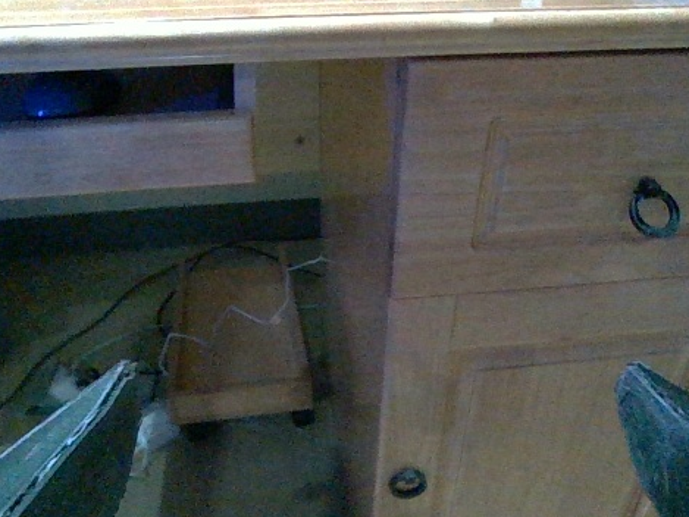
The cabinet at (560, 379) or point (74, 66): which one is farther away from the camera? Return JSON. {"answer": "cabinet at (560, 379)"}
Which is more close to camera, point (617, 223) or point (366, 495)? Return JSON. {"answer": "point (617, 223)"}
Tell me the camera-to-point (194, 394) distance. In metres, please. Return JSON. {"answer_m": 1.147}
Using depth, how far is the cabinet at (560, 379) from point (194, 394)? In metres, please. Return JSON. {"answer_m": 0.774}
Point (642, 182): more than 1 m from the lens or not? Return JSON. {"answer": false}
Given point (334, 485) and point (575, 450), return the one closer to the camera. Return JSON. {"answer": "point (575, 450)"}
